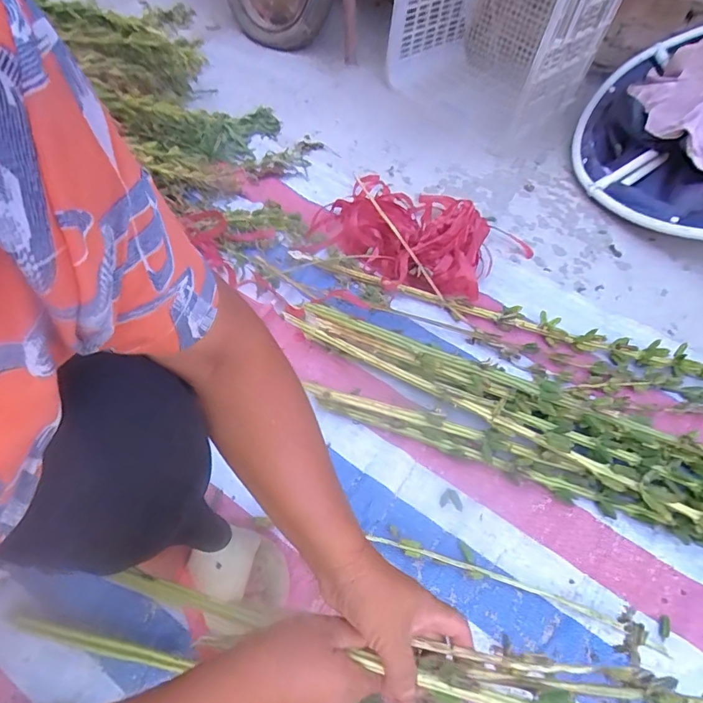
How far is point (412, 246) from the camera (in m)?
0.82
